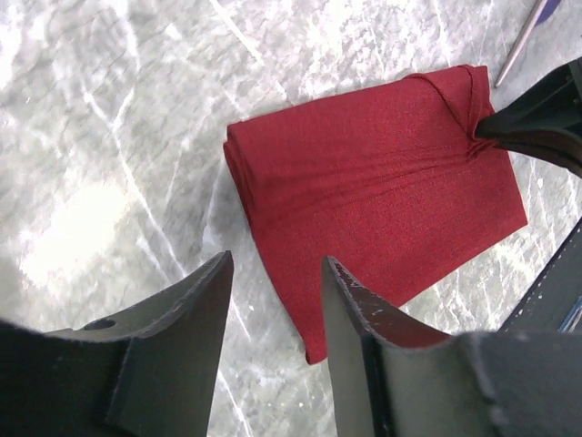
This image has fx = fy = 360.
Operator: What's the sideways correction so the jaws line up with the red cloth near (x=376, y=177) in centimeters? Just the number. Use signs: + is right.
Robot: 7.5
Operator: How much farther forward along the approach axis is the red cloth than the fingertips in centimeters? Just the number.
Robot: 12.9
